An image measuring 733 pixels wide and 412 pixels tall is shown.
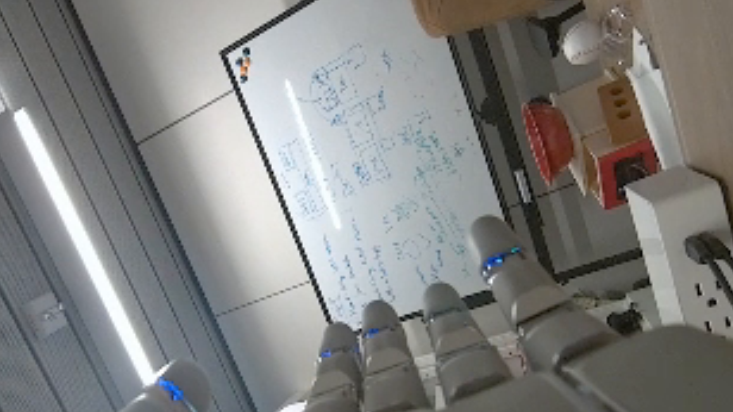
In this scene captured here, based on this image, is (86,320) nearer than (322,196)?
Yes

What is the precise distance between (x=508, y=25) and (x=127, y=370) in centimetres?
172.0

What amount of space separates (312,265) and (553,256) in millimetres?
960

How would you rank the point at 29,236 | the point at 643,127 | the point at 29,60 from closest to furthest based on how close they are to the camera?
the point at 643,127 → the point at 29,236 → the point at 29,60

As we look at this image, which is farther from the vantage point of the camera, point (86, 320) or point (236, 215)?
point (236, 215)

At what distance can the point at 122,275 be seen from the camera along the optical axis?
2041 millimetres

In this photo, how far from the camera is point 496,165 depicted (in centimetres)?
206.3

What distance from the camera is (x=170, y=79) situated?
2.366m

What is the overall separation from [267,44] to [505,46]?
835mm

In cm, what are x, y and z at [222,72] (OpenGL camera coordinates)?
(-64.7, 53.5, -233.3)

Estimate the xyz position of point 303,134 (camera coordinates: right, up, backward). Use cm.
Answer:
(-25.8, 24.7, -208.1)

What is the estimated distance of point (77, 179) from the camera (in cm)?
197.8

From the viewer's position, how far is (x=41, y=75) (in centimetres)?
198.7

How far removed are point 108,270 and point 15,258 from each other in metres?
0.437

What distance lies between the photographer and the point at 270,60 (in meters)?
2.044

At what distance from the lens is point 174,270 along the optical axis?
7.936 feet

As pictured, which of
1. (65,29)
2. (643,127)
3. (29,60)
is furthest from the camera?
(65,29)

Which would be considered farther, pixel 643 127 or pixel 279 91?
pixel 279 91

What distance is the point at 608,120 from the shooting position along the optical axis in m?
1.065

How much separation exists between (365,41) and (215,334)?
1472mm

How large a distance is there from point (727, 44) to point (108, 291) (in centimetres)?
179.9

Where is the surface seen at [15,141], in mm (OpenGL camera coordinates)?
(-1177, 205, -1623)

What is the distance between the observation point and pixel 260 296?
98.96 inches
